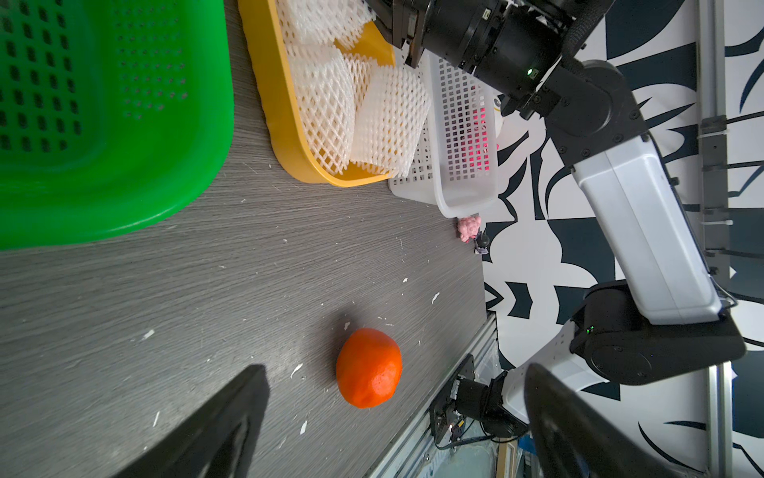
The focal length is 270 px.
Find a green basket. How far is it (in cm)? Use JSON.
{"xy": [117, 88], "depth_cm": 16.9}
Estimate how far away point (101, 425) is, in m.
0.168
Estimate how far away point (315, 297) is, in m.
0.300
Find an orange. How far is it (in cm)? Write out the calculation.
Position in the image: (370, 364)
Edges: (338, 356), (398, 381)
Size in pixels = √((398 − 338)² + (381 − 356)²) = 65 px
True size ≈ 7.1 cm
Depth = focal length × true size ÷ size in pixels = 270 × 7.1 ÷ 65 = 29.5 cm
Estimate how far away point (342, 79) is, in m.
0.216
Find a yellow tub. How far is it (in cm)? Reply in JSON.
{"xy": [266, 48], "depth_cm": 21.6}
